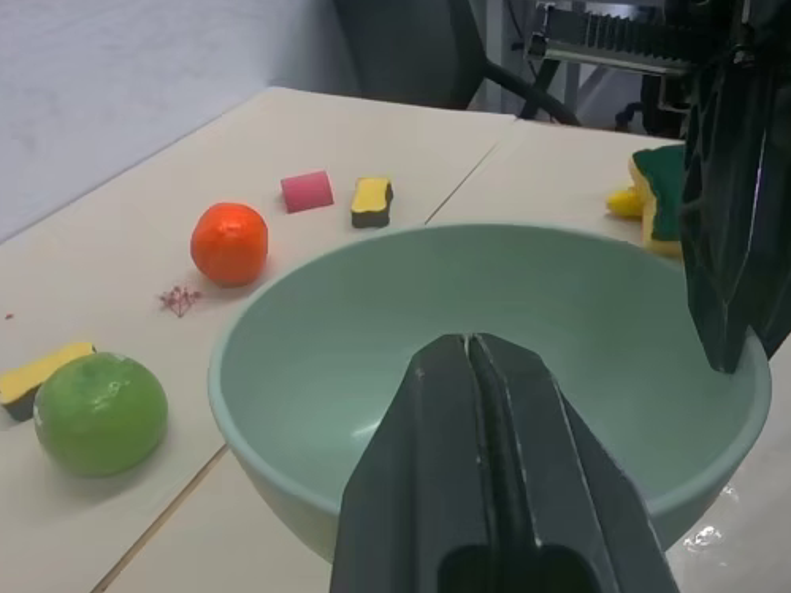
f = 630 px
> With equal real widths, which would appear narrower in the image: the round green fruit at pixel <100, 411> or the small pink block at pixel <305, 189>?
A. the round green fruit B. the small pink block
B
> If someone meant to list the round green fruit at pixel <100, 411> and the orange fruit at pixel <230, 243> from right to left but mistakenly went left to right, which would they name first, the orange fruit at pixel <230, 243> or the round green fruit at pixel <100, 411>?
A. the orange fruit B. the round green fruit
B
> Suppose we store range-from-camera for the round green fruit at pixel <100, 411> and the orange fruit at pixel <230, 243>. Which gets the minimum of the two ranges, the round green fruit at pixel <100, 411> or the orange fruit at pixel <230, 243>?
A. the round green fruit B. the orange fruit
A
> Working right-to-left across the frame, which of the small pink block at pixel <305, 189> and the round green fruit at pixel <100, 411> gets handled last, the small pink block at pixel <305, 189> or the round green fruit at pixel <100, 411>?
A. the round green fruit B. the small pink block
A
> Does dragging the orange fruit at pixel <230, 243> rightward take it away from the middle of the image?
A. no B. yes
A
